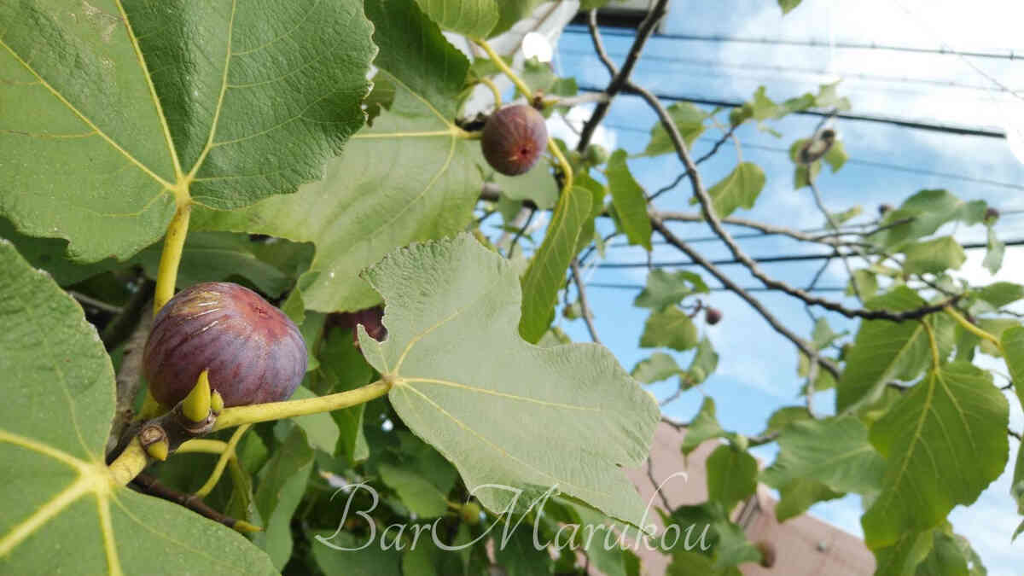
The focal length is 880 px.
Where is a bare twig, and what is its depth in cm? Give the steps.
Position in the image: (741, 254)
Endpoints: (626, 82), (912, 319)
Size in pixels = sqrt((912 - 626)^2 + (319 - 82)^2) = 371 px
Actual size: about 32.2 cm
Depth = focal length * actual size / size in pixels = 880 * 32.2 / 371 = 76.4 cm
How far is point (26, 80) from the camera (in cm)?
28.9
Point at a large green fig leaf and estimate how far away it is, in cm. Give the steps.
Position in the image: (503, 385)
Endpoints: (374, 268), (642, 509)
Size in pixels = sqrt((642 - 374)^2 + (509 - 268)^2) = 360 px
Actual size: about 13.1 cm
Depth = focal length * actual size / size in pixels = 880 * 13.1 / 360 = 32.0 cm
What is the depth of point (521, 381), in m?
0.326
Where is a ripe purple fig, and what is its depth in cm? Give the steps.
Position in the image: (224, 346)
Endpoints: (147, 341), (304, 353)
Size in pixels = sqrt((304 - 147)^2 + (353 - 341)^2) = 157 px
Actual size: about 5.1 cm
Depth = focal length * actual size / size in pixels = 880 * 5.1 / 157 = 28.6 cm
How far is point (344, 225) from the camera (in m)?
0.446
